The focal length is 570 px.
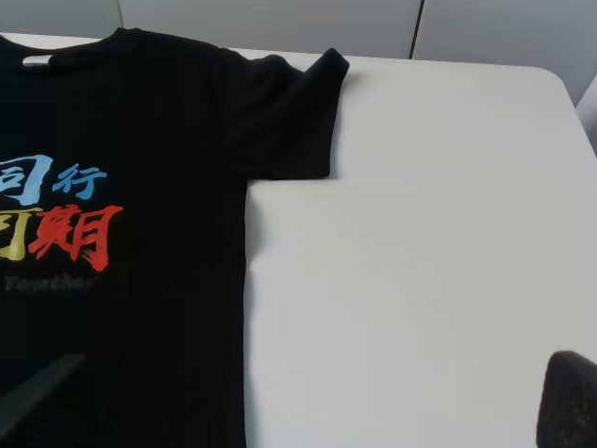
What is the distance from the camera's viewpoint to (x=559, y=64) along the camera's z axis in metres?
0.739

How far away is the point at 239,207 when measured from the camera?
0.474 metres

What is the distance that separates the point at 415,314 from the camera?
1.393 ft

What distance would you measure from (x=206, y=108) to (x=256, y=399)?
285 millimetres

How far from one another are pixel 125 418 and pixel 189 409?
3.9 cm

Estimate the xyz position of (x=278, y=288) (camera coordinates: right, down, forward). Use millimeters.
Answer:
(-15, 48, 428)

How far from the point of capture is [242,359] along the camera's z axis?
39.1cm

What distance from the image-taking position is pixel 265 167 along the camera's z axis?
1.653ft

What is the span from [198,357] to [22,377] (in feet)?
0.366

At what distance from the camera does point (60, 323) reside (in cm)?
39.9

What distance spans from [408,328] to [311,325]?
2.78 inches

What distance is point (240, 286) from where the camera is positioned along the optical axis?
1.403 ft

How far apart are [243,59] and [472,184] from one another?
0.260 metres

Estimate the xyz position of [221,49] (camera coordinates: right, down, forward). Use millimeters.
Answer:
(-80, -181, 598)

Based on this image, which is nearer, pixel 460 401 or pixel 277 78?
pixel 460 401

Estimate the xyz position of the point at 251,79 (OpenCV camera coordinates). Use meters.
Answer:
(-0.046, -0.142, 0.567)

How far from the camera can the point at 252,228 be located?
46.0cm

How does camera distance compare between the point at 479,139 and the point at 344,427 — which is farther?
the point at 479,139

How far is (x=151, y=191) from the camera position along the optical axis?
1.563 ft

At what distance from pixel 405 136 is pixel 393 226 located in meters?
0.112
